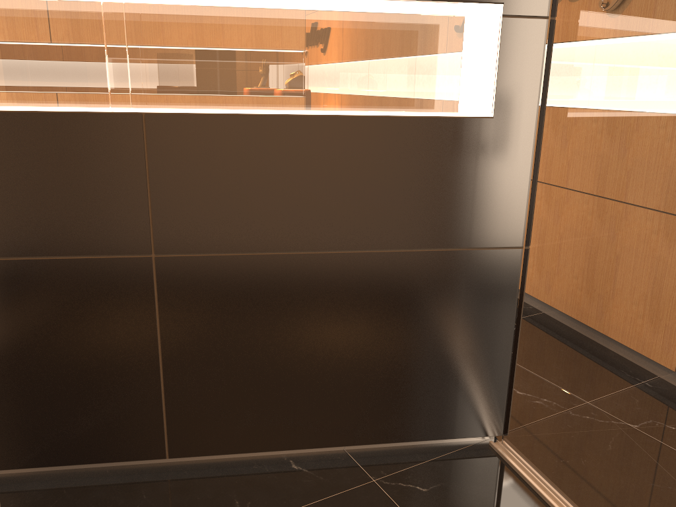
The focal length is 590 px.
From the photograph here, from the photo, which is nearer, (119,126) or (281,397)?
(119,126)

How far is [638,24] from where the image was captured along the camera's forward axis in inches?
69.8

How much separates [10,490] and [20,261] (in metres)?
0.93

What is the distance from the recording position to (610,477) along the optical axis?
2016 millimetres

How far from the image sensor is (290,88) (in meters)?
2.10

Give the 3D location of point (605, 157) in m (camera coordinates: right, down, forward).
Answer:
(0.88, -0.32, 1.94)

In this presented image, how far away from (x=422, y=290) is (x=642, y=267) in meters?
0.83

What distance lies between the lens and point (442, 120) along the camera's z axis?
2.20 metres

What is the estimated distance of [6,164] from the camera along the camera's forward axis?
202 centimetres

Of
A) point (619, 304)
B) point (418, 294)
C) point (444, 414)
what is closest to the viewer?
point (619, 304)

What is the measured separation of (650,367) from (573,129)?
2.77 ft

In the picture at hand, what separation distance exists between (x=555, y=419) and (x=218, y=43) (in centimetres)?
188

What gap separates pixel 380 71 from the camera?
212cm

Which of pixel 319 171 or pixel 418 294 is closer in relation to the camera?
pixel 319 171

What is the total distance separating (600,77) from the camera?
1.93 m

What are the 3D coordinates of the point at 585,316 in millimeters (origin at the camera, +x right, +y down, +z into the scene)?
(878, 224, 2079)

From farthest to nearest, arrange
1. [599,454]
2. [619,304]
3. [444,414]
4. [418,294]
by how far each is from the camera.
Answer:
[444,414] → [418,294] → [599,454] → [619,304]

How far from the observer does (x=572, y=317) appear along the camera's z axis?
84.3 inches

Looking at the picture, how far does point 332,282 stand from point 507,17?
1182 mm

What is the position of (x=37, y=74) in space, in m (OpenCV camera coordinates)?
(-1.01, -0.60, 1.97)

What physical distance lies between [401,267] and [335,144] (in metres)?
0.56

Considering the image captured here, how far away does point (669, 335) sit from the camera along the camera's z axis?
175 cm

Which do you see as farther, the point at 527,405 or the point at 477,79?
the point at 527,405
